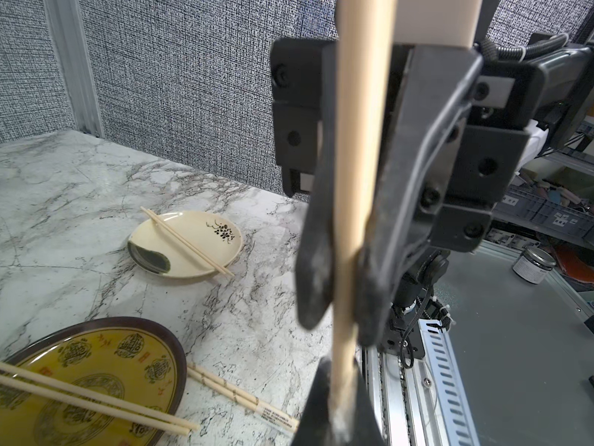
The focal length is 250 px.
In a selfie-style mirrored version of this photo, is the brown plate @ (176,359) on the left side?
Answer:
no
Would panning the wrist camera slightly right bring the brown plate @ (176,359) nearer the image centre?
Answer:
no
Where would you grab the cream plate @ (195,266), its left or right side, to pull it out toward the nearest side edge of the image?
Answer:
left
